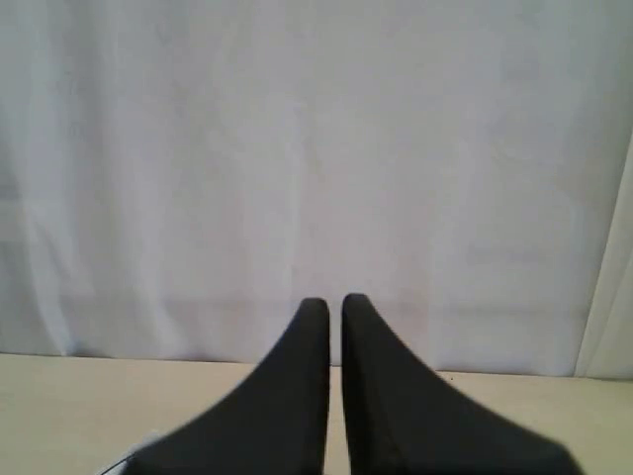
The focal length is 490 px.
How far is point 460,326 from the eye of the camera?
80.2 centimetres

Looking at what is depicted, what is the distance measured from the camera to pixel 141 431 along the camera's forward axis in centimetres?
68.7

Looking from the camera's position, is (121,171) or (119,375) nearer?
(121,171)

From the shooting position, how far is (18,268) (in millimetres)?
855

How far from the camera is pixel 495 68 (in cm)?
67.8

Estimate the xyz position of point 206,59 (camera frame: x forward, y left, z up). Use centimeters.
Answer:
(71.2, 15.9, 23.0)

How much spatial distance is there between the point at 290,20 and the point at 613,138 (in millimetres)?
483

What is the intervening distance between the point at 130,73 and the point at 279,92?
22.5 centimetres

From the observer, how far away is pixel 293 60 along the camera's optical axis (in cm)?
70.0

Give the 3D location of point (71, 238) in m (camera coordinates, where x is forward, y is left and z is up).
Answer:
(0.825, 0.410, -0.035)

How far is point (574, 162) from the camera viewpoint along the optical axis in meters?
0.71

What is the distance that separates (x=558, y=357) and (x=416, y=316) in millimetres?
236

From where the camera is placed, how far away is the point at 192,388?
787mm

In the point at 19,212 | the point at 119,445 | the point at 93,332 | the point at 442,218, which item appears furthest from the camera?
the point at 93,332

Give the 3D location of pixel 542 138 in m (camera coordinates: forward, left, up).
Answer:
(0.703, -0.324, 0.115)

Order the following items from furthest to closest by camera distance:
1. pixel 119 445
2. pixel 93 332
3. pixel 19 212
pixel 93 332 → pixel 19 212 → pixel 119 445

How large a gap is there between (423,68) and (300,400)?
677 mm

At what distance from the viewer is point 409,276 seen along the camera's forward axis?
78.6 cm

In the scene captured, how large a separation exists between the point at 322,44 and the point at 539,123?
0.33m

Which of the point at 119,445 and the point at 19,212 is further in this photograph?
the point at 19,212

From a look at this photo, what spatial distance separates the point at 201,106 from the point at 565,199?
55.8cm

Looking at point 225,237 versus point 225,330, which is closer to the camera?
point 225,237

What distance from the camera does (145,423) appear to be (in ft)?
2.32
